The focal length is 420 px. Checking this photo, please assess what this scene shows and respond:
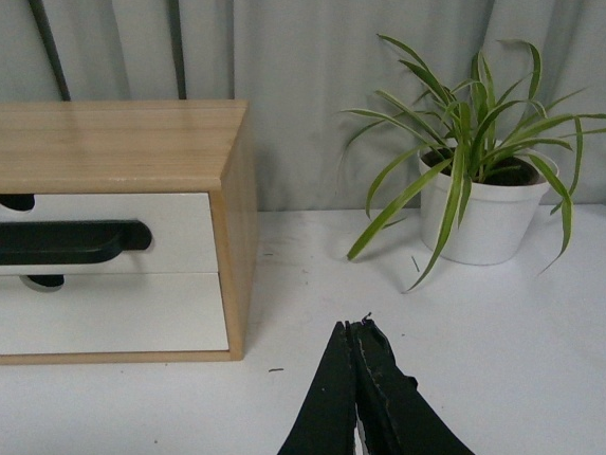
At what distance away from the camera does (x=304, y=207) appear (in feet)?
2.28

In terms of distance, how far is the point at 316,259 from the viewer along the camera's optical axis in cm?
58.6

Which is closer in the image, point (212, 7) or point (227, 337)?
point (227, 337)

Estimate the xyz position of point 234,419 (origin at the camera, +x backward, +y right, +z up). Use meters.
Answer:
(-0.375, -0.062, -0.174)

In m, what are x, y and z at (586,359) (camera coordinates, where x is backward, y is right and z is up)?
(-0.441, 0.299, -0.139)

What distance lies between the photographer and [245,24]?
540mm

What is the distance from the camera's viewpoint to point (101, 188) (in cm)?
32.5

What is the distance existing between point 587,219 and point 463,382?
430mm

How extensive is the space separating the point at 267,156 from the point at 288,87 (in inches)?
4.21

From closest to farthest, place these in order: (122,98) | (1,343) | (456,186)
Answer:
(1,343) → (456,186) → (122,98)

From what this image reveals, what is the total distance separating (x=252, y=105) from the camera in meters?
0.60

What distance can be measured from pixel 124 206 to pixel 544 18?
1.829 feet

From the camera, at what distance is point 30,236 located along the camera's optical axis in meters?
0.33

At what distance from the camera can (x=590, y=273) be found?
1.848 feet

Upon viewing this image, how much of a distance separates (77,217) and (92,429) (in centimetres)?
19.0

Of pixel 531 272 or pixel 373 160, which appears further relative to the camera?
pixel 373 160

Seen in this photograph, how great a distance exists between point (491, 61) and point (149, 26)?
0.45m

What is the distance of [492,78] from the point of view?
1.897ft

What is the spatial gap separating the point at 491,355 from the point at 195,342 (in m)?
0.31

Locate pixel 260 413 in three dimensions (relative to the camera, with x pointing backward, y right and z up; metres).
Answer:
(-0.382, -0.039, -0.171)

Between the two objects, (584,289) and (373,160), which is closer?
(584,289)

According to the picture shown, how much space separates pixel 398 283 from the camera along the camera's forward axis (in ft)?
1.79

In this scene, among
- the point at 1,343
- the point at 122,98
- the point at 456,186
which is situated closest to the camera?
the point at 1,343
